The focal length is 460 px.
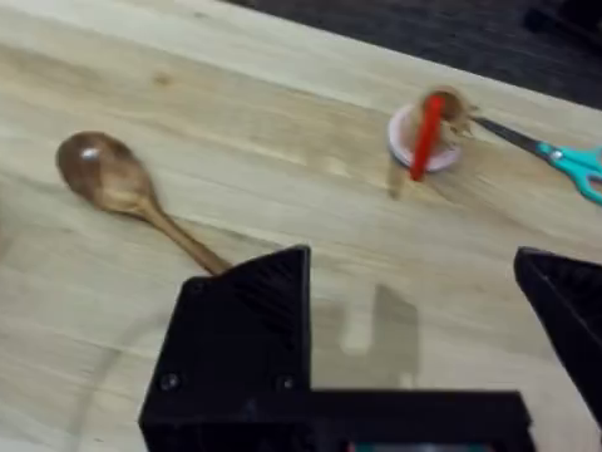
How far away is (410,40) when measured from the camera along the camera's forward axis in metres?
1.773

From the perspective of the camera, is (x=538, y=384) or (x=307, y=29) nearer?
(x=538, y=384)

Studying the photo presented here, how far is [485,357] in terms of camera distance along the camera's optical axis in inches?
18.26

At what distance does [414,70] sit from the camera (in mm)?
561

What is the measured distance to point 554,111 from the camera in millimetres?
568

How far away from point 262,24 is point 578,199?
1.414ft

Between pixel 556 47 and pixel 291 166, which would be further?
pixel 556 47

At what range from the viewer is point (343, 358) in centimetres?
44.7

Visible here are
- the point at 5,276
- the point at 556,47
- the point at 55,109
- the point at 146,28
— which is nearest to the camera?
the point at 5,276

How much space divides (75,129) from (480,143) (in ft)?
1.492

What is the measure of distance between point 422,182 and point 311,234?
14.3 cm

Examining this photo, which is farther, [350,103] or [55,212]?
[350,103]

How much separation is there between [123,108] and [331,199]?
0.809ft

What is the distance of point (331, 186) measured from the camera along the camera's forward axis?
19.75 inches

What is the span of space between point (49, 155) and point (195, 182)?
0.490 feet

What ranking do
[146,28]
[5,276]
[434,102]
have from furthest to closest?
[146,28], [5,276], [434,102]

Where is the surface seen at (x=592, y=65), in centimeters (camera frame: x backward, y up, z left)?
(-183.8, 65.1, -118.8)

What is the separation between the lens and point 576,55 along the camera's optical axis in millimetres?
1845

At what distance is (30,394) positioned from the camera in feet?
1.339

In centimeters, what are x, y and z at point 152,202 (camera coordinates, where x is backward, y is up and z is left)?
(-46.0, 2.3, 14.8)

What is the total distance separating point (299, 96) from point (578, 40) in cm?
180.6

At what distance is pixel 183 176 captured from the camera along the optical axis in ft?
1.593

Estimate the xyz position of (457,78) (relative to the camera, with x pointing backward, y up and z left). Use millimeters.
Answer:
(-566, 183, -195)
